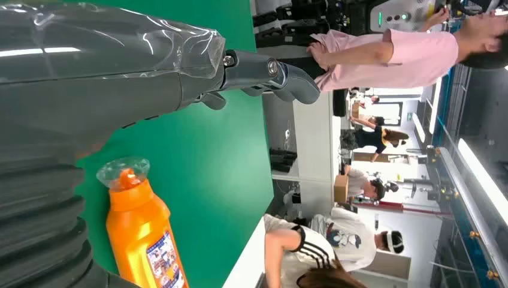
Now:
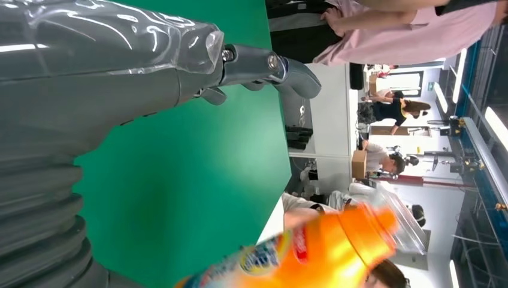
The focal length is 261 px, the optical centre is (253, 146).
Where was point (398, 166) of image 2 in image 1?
[379, 192]
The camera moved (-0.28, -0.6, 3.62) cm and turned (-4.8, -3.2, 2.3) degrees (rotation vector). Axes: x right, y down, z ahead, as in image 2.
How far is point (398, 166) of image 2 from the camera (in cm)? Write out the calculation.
Match in image 1: (379, 192)
Lens distortion: small
Without the rotation = (379, 192) rotated by (4.8, 3.2, -2.3) degrees = (397, 165)
Disparity in x = 397 - 398 = -1 px, too small to triangulate
Estimated depth ~ 365.9 cm
